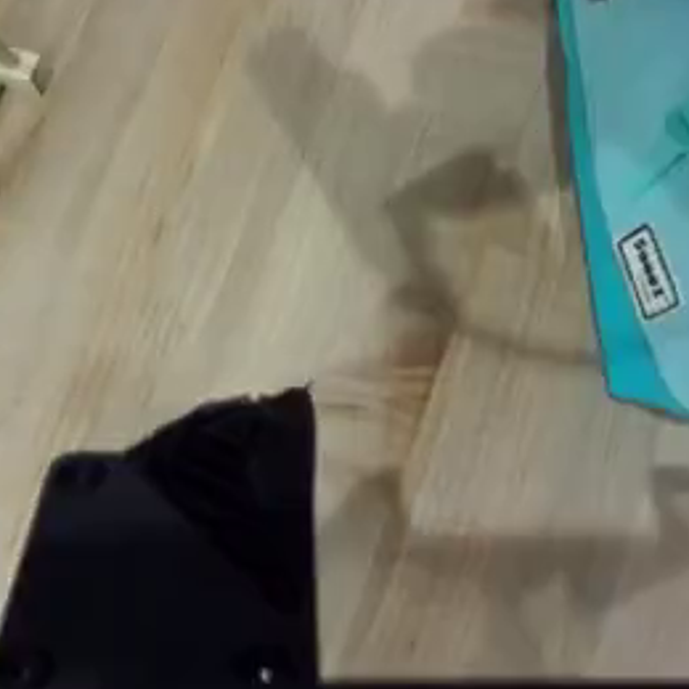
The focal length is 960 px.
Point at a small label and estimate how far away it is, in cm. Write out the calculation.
Position in the image: (653, 284)
Endpoints: (632, 232), (663, 313)
Apparent size = sqrt((663 - 632)**2 + (313 - 232)**2) = 87 px
True size ~ 3.2 cm
Depth = focal length * true size / apparent size = 960 * 3.2 / 87 = 35.3 cm
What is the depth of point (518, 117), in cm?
42.5
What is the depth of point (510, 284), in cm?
40.7
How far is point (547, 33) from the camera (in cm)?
43.2
